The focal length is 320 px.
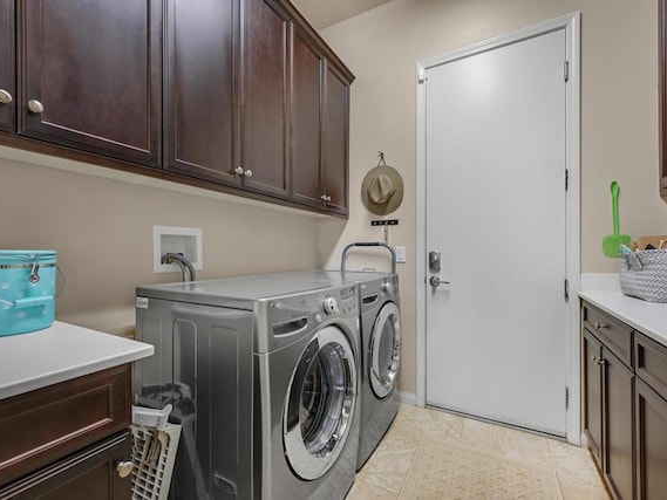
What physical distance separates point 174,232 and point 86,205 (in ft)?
1.28

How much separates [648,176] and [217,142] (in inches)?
87.3

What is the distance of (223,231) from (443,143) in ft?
5.21

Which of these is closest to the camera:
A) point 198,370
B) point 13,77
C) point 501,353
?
point 13,77

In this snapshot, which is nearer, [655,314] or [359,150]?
[655,314]

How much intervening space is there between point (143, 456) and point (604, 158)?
264 cm

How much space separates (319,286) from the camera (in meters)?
1.43

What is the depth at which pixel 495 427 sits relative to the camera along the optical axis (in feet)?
6.67

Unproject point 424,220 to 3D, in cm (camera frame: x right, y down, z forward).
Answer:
(65, -21, 229)

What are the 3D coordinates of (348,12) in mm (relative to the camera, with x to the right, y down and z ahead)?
(119, -1862, 2503)

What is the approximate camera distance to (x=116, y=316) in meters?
1.36

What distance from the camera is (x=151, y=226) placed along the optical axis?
1511 millimetres

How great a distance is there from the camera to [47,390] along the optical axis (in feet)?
2.16

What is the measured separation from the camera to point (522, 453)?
1777 mm

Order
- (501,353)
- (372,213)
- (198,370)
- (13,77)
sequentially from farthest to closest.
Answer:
(372,213)
(501,353)
(198,370)
(13,77)

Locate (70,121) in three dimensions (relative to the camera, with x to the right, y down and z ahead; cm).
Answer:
(-78, -38, 94)

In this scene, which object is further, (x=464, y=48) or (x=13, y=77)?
(x=464, y=48)

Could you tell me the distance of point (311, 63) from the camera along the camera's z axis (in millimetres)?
2051

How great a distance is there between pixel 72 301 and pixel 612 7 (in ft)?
9.96

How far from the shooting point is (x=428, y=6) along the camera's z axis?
7.47ft

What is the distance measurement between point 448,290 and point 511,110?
1.22 metres

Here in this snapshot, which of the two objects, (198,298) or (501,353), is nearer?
(198,298)

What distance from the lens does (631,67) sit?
5.74ft
